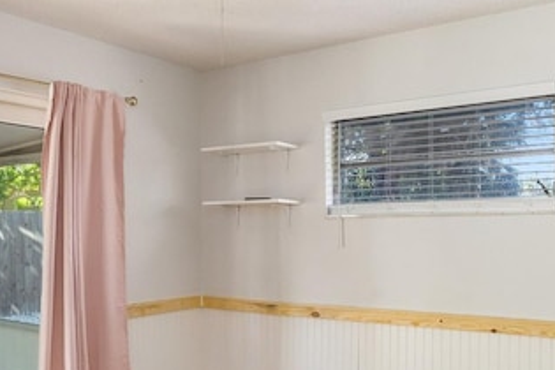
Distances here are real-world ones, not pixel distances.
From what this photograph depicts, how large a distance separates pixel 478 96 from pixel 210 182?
199cm

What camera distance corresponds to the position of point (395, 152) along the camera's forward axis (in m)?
3.81

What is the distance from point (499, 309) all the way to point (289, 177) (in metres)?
1.57

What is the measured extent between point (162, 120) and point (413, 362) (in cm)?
230

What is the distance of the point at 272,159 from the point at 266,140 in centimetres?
14

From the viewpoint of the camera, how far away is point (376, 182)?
12.7 feet

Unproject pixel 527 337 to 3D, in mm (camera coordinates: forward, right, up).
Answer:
(3252, 1318, -806)

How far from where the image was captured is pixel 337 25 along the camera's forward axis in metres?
3.65

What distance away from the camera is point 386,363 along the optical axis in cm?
368

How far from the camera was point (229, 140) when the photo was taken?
449cm

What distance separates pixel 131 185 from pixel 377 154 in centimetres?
160

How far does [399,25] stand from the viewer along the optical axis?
3663 millimetres

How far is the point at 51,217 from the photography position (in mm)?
3390

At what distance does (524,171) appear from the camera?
338cm

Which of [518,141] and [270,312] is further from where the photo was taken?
[270,312]

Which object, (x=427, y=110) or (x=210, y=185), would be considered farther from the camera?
(x=210, y=185)

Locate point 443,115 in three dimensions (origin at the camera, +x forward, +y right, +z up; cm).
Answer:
(365, 95, 39)

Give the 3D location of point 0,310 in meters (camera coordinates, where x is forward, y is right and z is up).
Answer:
(3.39, -1.55, -0.70)

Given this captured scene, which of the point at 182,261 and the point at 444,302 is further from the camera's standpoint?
the point at 182,261

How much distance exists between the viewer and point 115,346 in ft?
11.8

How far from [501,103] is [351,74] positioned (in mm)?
942
